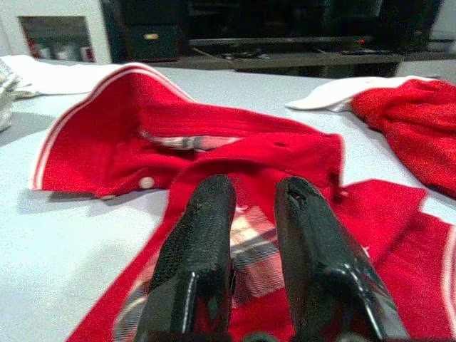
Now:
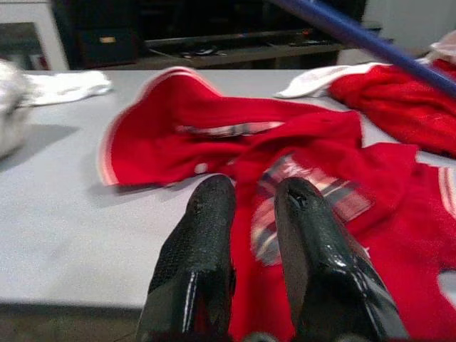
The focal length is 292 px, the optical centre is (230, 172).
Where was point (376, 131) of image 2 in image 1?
[391, 163]
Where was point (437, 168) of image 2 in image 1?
[450, 226]
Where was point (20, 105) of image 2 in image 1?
out of view
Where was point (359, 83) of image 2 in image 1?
[384, 99]
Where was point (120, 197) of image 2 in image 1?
[48, 204]
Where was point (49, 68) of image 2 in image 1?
[93, 60]
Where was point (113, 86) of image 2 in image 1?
hidden
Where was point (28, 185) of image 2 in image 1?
out of view
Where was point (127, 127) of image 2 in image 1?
[76, 126]
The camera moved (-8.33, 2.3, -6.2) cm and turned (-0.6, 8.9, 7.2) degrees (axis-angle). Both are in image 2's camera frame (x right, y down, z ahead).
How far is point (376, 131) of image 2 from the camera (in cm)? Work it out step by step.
Match in image 1: (391, 163)
Lens distortion: small
Corrected for the turn = (391, 163) rotated by (0.6, -8.9, -7.2) degrees = (334, 145)
Shift in x = 334 - 376 = -42 px
Pixels from centre = 334 - 230 = 104 px
Depth = (focal length * move right - pixels from centre * move ahead) / shift = (292 * (-8.33) - 104 * (-6.2)) / (-42) = (-2432.36 - (-644.8)) / (-42) = -1787.56 / (-42) = 42.6 cm
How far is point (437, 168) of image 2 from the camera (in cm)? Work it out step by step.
Match in image 1: (450, 226)
Lens distortion: small
Corrected for the turn = (450, 226) rotated by (0.6, -8.9, -7.2) degrees = (390, 195)
Shift in x = 390 - 437 = -47 px
Pixels from centre = 390 - 230 = 160 px
Depth = (focal length * move right - pixels from centre * move ahead) / shift = (292 * (-8.33) - 160 * (-6.2)) / (-47) = (-2432.36 - (-992)) / (-47) = -1440.36 / (-47) = 30.6 cm
